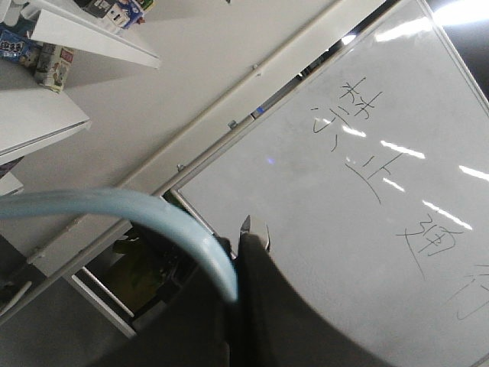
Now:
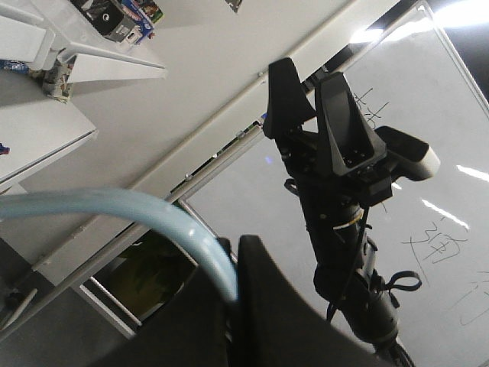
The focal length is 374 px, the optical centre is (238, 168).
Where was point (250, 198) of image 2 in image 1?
[243, 188]
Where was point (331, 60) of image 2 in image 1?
[324, 53]
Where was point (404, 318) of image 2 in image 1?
[400, 312]
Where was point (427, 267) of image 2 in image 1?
[422, 259]
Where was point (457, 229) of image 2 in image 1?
[452, 222]
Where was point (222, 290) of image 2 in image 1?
on the gripper
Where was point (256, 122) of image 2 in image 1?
[251, 115]
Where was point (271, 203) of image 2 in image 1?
[264, 194]
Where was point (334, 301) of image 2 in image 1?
moved
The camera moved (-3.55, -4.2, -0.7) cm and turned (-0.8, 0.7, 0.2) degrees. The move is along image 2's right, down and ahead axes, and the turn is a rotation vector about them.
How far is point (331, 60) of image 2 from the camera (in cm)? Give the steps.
Match in image 1: (324, 53)
Lens distortion: small
Corrected for the turn = (324, 53) rotated by (0.8, -0.7, -0.2) degrees = (319, 47)
Disparity in y = 47 - 60 = -13 px
Pixels from centre = 47 - 168 = -121 px
Depth = (focal length * move down - pixels from centre * move ahead) / disparity = (374 * (-4.2) - (-121) * (-0.7)) / (-13) = (-1570.8 - 84.7) / (-13) = -1655.5 / (-13) = 127.3 cm
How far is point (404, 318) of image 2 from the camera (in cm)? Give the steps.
Match in image 1: (400, 312)
Lens distortion: small
Corrected for the turn = (400, 312) rotated by (0.8, -0.7, -0.2) degrees = (394, 305)
Disparity in y = 305 - 318 = -13 px
Pixels from centre = 305 - 168 = 137 px
Depth = (focal length * move down - pixels from centre * move ahead) / disparity = (374 * (-4.2) - 137 * (-0.7)) / (-13) = (-1570.8 - (-95.9)) / (-13) = -1474.9 / (-13) = 113.5 cm
